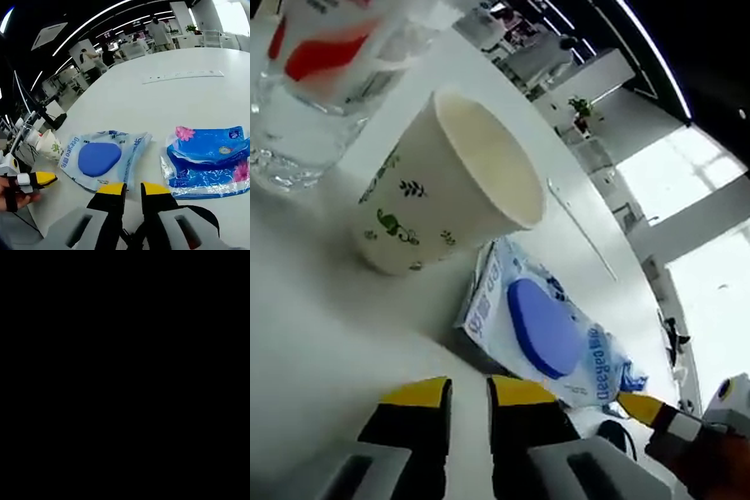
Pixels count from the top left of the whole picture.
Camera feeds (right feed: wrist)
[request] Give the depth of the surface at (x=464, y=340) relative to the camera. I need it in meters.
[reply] I'd say 0.156m.
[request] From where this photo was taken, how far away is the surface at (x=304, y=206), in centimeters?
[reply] It's roughly 10.8cm from the lens.
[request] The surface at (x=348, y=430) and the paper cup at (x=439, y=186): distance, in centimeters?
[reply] Somewhere around 10.5cm.
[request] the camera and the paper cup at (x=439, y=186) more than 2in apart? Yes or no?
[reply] yes
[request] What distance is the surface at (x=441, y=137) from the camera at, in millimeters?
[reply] Approximately 78mm.
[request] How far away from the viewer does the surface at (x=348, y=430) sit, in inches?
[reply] About 3.1in from the camera.
